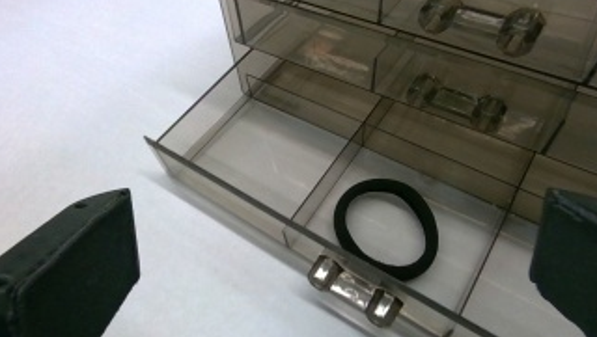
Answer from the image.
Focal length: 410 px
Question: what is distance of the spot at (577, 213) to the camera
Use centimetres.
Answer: 7.5 centimetres

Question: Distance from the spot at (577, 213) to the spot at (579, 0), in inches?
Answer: 2.8 inches

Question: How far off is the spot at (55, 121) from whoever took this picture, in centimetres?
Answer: 24.2 centimetres

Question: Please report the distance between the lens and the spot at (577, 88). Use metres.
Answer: 0.129 metres

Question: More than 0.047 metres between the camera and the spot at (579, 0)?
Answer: yep

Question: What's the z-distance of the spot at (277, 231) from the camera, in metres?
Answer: 0.171 metres

